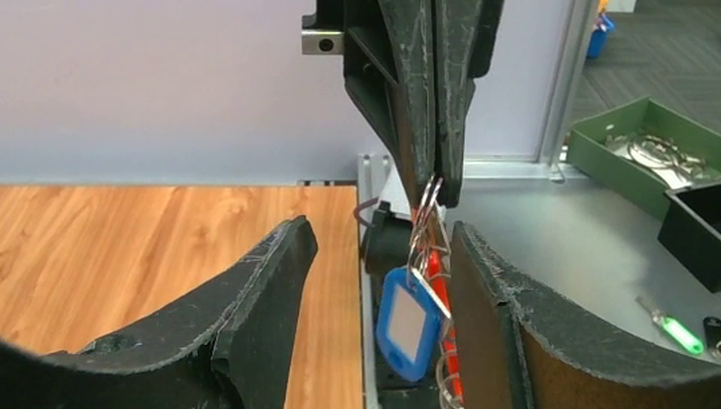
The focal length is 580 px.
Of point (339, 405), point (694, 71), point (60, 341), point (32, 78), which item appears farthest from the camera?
point (694, 71)

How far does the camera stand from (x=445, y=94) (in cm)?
17.2

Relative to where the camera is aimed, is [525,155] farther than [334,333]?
Yes

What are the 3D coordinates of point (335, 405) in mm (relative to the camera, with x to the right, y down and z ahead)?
(-23, 194, 573)

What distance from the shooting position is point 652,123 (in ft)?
3.075

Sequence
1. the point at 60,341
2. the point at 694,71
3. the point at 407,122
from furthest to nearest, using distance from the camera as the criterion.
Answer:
1. the point at 694,71
2. the point at 60,341
3. the point at 407,122

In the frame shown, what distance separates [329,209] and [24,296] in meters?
0.377

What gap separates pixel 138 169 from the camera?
35.52 inches

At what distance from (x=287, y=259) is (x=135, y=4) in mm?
735

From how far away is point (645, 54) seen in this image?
326.8 cm

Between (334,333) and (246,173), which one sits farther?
(246,173)

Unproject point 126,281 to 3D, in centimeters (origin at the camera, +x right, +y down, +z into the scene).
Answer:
(-27.5, 8.9, 69.4)

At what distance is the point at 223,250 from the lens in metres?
0.738

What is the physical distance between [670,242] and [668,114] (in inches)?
11.27

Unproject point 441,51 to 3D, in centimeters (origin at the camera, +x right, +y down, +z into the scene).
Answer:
(2.5, -4.7, 17.3)

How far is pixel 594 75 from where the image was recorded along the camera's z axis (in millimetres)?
3041

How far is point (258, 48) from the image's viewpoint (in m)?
0.786

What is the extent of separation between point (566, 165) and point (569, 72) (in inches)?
6.19

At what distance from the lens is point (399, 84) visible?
7.05 inches

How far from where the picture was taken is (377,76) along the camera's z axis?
0.217 meters

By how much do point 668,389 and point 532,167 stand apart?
2.884 ft

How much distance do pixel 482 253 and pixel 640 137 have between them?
0.941 meters
